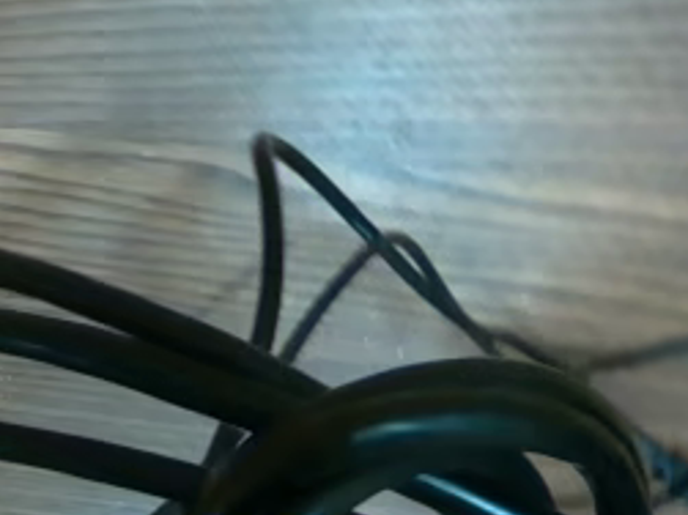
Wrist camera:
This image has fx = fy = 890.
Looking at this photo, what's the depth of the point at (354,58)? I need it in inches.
12.7 inches
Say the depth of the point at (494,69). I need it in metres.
0.329 metres
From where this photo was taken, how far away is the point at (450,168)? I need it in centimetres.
33.0 centimetres
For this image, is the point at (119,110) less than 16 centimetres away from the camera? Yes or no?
no
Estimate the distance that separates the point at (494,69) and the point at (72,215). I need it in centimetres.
15.9 centimetres
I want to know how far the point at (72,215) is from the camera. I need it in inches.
12.3 inches
